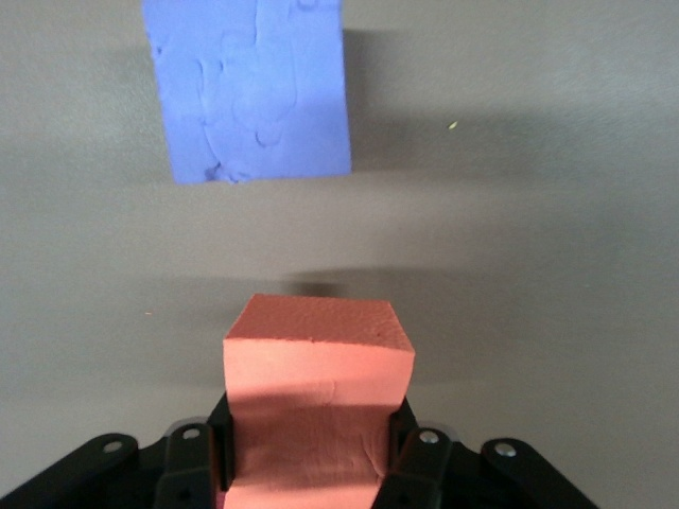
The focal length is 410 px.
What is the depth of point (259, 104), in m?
0.135
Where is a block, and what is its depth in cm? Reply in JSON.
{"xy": [319, 366], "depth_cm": 13.2}
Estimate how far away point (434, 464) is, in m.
0.101
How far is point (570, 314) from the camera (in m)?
0.221
